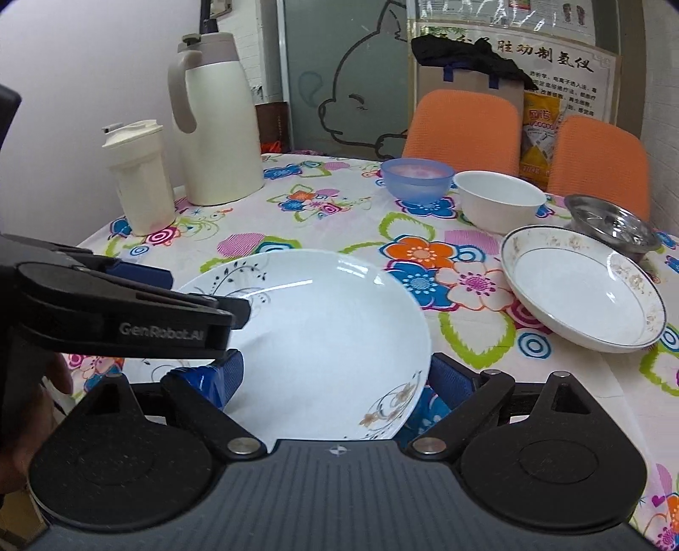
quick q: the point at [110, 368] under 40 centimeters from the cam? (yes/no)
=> yes
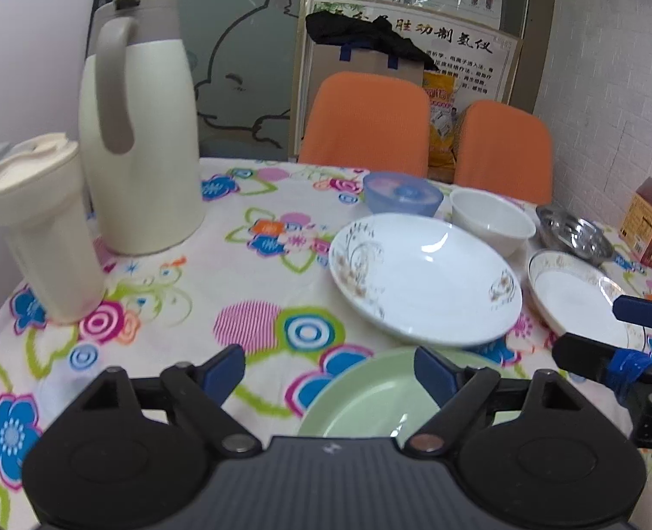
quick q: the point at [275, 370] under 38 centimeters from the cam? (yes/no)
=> yes
